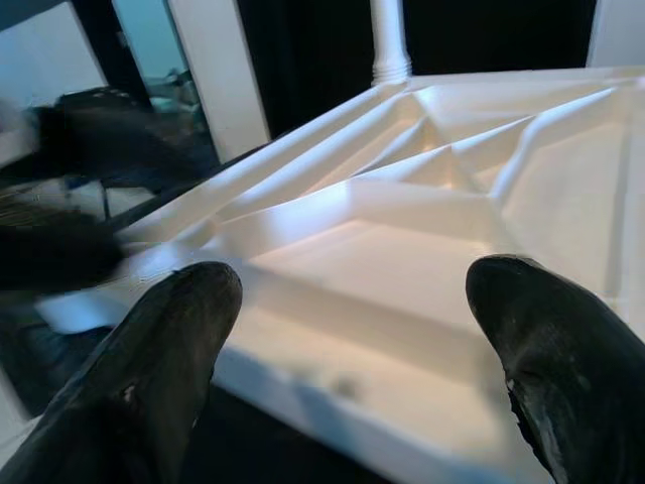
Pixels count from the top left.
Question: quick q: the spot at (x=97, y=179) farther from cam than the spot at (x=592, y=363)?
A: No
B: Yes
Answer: B: Yes

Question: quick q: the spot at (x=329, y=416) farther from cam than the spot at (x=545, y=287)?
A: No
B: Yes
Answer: B: Yes

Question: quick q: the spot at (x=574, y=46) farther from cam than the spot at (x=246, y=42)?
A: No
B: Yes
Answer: A: No

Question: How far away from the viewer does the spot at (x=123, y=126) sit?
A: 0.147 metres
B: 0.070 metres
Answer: A: 0.147 metres

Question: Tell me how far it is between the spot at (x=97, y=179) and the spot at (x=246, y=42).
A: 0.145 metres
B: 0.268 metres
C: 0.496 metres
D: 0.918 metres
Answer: D: 0.918 metres

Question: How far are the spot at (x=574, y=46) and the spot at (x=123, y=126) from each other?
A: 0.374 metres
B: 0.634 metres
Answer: B: 0.634 metres

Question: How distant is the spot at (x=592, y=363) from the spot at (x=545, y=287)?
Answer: 0.018 metres.

